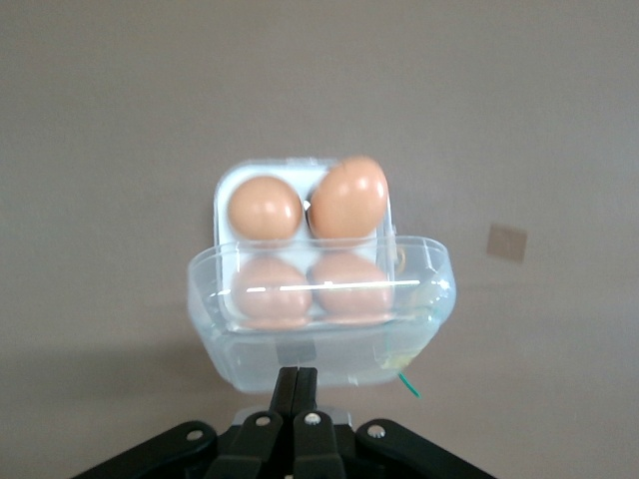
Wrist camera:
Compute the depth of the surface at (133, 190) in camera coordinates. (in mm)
Approximately 247 millimeters.
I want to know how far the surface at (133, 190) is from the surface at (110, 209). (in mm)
Approximately 18 millimeters.
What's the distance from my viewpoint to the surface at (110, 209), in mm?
Approximately 244 millimeters.
